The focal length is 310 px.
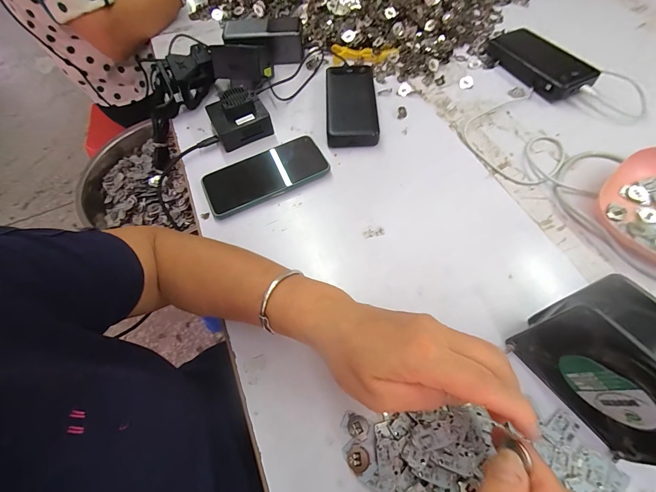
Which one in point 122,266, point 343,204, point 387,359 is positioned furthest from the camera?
point 343,204

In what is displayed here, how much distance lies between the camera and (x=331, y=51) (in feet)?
1.77

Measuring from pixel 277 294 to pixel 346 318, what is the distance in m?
0.06

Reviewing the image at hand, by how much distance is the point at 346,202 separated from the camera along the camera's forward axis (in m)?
0.40

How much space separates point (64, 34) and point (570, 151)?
962mm

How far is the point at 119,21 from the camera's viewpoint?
1.849ft

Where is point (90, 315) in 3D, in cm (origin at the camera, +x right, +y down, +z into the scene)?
(-17.7, 5.2, 23.2)

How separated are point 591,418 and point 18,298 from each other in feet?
1.42

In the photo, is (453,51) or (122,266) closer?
(122,266)

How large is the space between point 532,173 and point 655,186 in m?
0.12

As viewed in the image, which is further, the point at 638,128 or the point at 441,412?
the point at 638,128

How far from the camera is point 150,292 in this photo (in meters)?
0.28

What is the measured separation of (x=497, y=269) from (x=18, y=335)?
408 millimetres

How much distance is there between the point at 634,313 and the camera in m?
0.20

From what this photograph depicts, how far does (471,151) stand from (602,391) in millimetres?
310

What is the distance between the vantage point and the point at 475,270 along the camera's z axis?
1.121 feet

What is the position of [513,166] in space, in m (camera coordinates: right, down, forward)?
(0.244, -0.105, 0.409)

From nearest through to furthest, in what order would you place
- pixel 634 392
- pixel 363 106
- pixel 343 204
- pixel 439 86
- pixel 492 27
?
pixel 634 392
pixel 343 204
pixel 363 106
pixel 439 86
pixel 492 27

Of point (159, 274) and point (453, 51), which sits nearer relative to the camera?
point (159, 274)

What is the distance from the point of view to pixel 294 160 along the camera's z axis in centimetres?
43.1

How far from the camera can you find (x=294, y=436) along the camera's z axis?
10.92 inches

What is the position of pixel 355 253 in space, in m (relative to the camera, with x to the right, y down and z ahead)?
(0.032, 0.008, 0.363)

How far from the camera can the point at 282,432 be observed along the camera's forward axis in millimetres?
280
